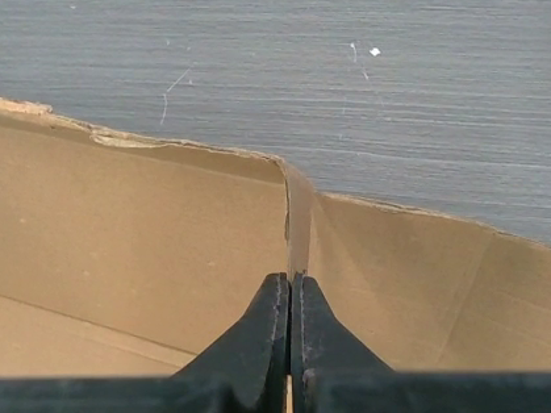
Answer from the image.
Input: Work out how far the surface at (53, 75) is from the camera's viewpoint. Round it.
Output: 18 inches or so.
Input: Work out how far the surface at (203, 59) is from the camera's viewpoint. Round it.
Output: 17 inches or so.
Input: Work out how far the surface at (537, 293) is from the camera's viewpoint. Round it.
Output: 7 inches or so.
